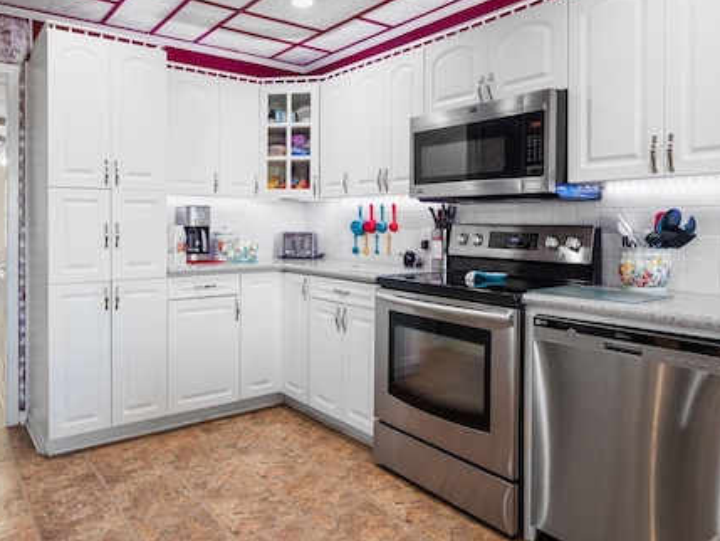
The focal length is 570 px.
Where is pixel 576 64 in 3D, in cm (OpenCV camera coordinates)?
(91, -88, 252)

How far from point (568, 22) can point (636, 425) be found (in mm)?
1654

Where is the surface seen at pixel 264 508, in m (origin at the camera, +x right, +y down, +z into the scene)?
(-0.42, 1.03, 2.52)

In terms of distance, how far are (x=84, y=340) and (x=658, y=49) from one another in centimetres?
297

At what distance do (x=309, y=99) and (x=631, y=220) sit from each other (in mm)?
2277

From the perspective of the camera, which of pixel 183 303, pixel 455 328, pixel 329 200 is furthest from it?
pixel 329 200

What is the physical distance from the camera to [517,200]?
3.01 metres

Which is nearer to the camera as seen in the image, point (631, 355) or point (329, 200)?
point (631, 355)

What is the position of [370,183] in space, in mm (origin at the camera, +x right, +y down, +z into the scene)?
(55, -543, 3593)

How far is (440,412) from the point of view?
2636mm

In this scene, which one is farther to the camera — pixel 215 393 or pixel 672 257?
pixel 215 393

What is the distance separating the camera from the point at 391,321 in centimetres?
287

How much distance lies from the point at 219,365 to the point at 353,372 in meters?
0.89

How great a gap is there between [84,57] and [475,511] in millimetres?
2914

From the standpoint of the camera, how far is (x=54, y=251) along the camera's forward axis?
2.85 m

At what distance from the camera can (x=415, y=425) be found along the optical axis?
2751mm

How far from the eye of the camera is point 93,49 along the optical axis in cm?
292

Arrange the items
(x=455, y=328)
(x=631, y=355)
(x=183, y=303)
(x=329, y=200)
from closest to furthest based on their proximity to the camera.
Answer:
(x=631, y=355) < (x=455, y=328) < (x=183, y=303) < (x=329, y=200)

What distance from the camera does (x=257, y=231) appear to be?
168 inches

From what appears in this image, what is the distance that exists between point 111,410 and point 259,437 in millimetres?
844

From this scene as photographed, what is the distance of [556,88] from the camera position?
8.49ft

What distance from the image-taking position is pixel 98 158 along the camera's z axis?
298 cm
